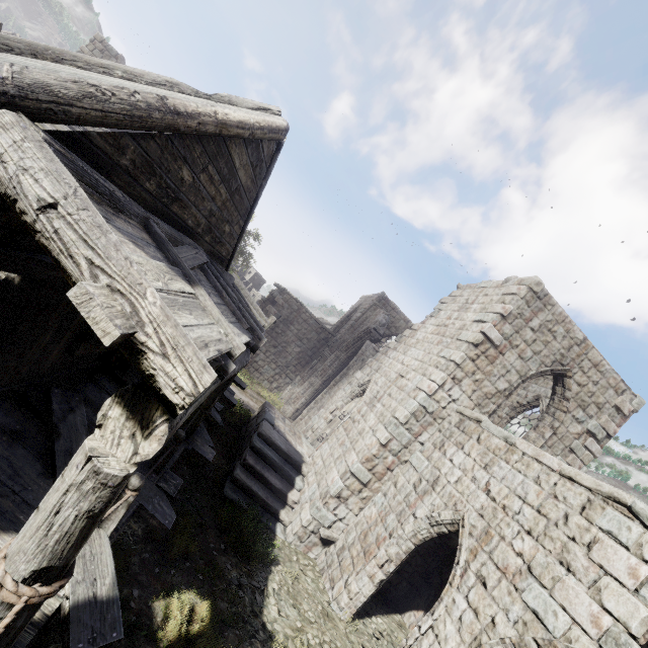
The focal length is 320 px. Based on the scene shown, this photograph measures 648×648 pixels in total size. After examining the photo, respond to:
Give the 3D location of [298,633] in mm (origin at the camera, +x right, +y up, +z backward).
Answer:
(-498, -5963, -6246)

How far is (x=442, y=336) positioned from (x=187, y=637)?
33.9 feet

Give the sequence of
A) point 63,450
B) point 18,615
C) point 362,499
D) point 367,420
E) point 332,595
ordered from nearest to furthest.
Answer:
point 18,615 < point 63,450 < point 332,595 < point 362,499 < point 367,420

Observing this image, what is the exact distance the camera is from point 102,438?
2471 millimetres

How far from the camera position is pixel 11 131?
2.28 metres

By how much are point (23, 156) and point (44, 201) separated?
36cm

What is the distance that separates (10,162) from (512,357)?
11.5 metres

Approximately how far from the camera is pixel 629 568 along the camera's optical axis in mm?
4602

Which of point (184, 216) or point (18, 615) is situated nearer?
point (18, 615)

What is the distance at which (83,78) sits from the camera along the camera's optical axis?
2.84 meters

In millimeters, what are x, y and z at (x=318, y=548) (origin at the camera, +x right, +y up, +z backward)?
(-167, -6706, -9688)

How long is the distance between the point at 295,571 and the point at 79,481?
805 cm

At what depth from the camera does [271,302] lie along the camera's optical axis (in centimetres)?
2648

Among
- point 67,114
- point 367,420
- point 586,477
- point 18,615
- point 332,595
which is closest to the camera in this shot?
point 18,615

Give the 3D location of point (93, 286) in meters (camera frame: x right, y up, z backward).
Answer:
(-1.53, 0.25, -2.16)

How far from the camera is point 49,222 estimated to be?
225 cm

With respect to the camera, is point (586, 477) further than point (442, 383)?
No

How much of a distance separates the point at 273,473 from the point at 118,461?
927cm

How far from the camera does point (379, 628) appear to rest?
846 centimetres

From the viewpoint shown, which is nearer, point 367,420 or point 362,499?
point 362,499

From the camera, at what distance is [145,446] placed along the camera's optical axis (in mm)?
2531

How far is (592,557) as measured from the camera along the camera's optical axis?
4.98m

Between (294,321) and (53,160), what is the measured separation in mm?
21221
